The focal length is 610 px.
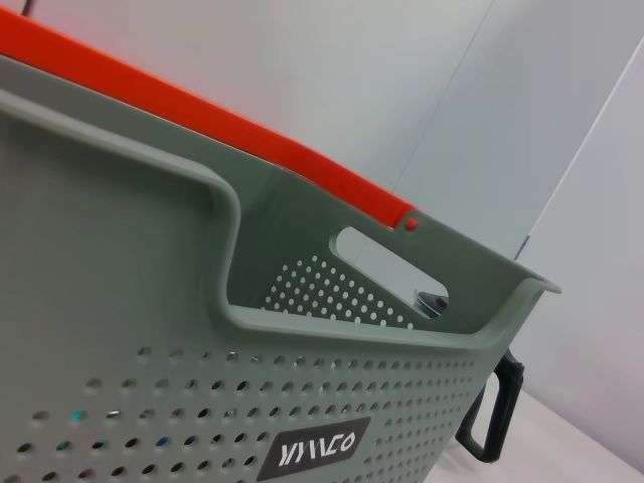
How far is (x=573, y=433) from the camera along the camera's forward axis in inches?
32.12

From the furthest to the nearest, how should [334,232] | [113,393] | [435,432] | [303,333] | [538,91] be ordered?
1. [538,91]
2. [334,232]
3. [435,432]
4. [303,333]
5. [113,393]

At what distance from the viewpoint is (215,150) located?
0.451m

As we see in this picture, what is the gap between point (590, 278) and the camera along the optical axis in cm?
88.3

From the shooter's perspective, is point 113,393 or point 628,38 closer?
point 113,393

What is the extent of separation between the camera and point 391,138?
2.004 feet

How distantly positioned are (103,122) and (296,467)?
10.08 inches

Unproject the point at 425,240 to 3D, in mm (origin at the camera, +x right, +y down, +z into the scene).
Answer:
(78, -3, 435)

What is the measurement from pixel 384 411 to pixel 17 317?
0.173 m

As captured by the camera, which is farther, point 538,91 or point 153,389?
point 538,91

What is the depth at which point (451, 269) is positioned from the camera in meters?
0.415

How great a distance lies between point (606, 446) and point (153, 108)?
755 millimetres

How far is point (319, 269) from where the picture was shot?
1.585 feet

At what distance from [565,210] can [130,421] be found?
33.93 inches

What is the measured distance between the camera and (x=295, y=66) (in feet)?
1.614

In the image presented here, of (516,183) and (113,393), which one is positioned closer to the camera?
(113,393)

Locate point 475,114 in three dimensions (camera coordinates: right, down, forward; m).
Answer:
(0.178, -0.146, 0.684)

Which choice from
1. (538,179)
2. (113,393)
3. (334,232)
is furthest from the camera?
(538,179)

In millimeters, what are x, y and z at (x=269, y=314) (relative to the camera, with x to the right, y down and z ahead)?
(-14, 21, 188)

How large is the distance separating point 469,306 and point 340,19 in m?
0.257

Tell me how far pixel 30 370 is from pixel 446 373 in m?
0.206

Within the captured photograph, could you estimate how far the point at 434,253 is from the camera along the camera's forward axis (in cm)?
42.8

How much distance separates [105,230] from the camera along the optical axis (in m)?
0.140
